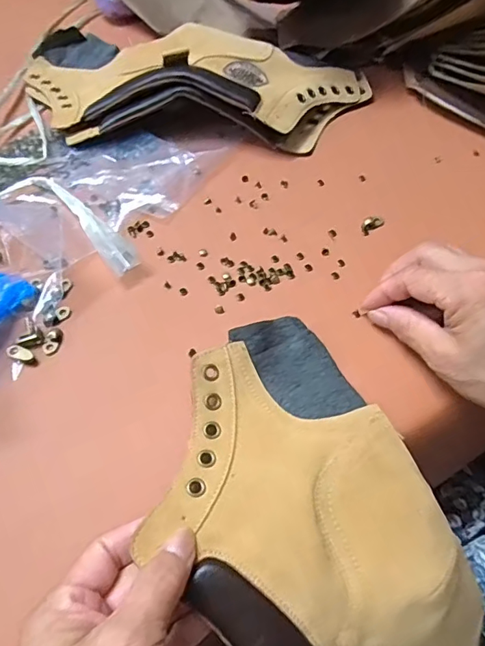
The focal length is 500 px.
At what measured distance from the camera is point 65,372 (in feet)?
1.035

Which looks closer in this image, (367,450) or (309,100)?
(367,450)

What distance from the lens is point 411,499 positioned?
0.868 feet

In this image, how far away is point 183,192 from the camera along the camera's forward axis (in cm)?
39.4

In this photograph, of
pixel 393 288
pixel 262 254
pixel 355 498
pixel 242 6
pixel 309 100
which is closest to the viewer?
pixel 355 498

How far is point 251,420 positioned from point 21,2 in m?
0.719

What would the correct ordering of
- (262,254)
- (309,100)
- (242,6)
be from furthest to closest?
(242,6) > (309,100) > (262,254)

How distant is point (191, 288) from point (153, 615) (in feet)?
0.665

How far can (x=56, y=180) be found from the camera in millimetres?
398

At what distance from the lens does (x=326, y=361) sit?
304 millimetres

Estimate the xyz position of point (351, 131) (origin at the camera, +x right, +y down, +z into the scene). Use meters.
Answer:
(0.097, -0.171, 0.444)

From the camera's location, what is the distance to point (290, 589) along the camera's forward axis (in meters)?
0.232

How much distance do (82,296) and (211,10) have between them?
372mm

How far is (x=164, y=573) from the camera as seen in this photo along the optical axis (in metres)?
0.209

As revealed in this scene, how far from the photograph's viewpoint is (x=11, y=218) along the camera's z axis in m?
0.376

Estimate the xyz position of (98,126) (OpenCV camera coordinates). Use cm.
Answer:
(-12.0, -16.4, 41.6)

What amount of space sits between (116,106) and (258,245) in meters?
0.172

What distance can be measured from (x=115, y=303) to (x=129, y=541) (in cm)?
16.0

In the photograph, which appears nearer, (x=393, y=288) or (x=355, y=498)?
(x=355, y=498)

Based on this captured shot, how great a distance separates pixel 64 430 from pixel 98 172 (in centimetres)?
21.2

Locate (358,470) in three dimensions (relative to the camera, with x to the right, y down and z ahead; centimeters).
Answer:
(6.2, 7.9, 26.6)

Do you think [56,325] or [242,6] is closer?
[56,325]

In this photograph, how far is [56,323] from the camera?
32.5cm
